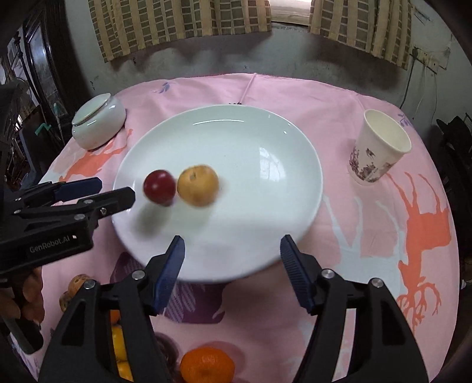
Turning the image 90 degrees clockwise, in which half would the dark red fruit at (x=159, y=182) land, top or bottom? -> Top.
If the image were spun half a turn in its own plane, would the paper cup lie to the left or right of the dark red fruit at (x=159, y=182)? -> Left.
Two claims: the paper cup is to the left of the round tan fruit at (x=197, y=184), or the paper cup is to the right of the round tan fruit at (x=197, y=184), from the camera's view. Which direction appears in the true claim: right or left? -> Right.
